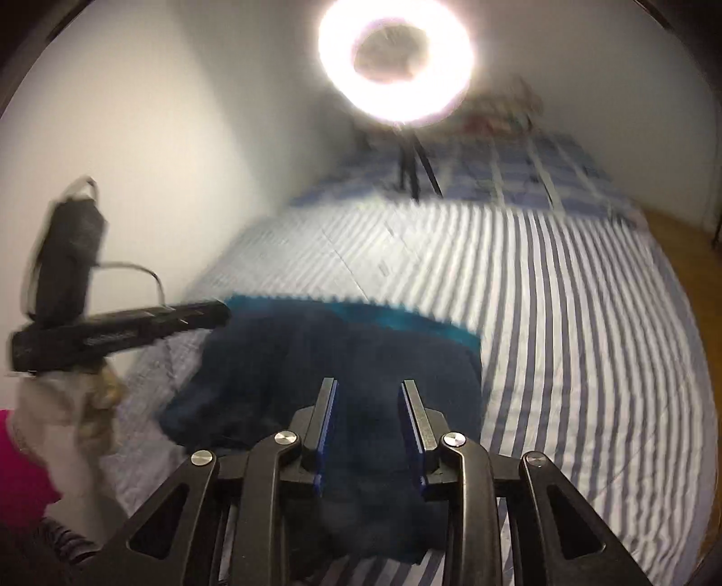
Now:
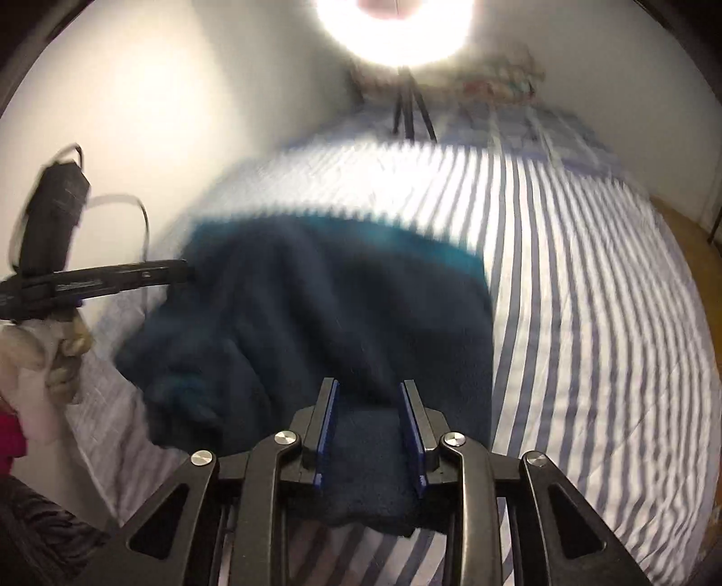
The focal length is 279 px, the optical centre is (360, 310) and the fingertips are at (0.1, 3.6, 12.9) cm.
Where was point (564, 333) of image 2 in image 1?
[555, 397]
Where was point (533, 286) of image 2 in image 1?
[528, 353]
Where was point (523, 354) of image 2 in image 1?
[516, 419]
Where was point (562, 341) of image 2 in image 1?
[552, 405]
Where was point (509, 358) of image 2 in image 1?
[503, 424]
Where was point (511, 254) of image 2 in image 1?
[510, 323]
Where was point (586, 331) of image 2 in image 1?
[576, 393]
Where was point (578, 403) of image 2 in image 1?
[563, 460]
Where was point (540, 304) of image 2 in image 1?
[534, 370]
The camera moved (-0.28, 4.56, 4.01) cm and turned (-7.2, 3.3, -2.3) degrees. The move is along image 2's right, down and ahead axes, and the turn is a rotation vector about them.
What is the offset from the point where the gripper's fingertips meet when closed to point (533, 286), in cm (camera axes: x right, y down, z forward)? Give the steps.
Match in image 1: (528, 353)
Lens distortion: too large to triangulate
Depth ≈ 23.6 cm
Right of the camera ≈ 17.1 cm
Down from the camera ≈ -2.5 cm
Offset = (right, down, depth) - fingertips = (17.1, -2.5, 23.6) - (0.1, 3.6, 12.9) = (17.0, -6.1, 10.7) cm
Is that point where the fingertips would close? no
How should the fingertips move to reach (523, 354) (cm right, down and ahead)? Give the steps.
Match in image 1: (516, 419)
Lens distortion: too large to triangulate
Depth ≈ 19.9 cm
Right of the camera ≈ 13.5 cm
Down from the camera ≈ 3.6 cm
Offset = (right, down, depth) - fingertips = (13.5, 3.6, 19.9) - (0.1, 3.6, 12.9) = (13.4, 0.0, 7.0) cm
Is that point where the fingertips would close? no
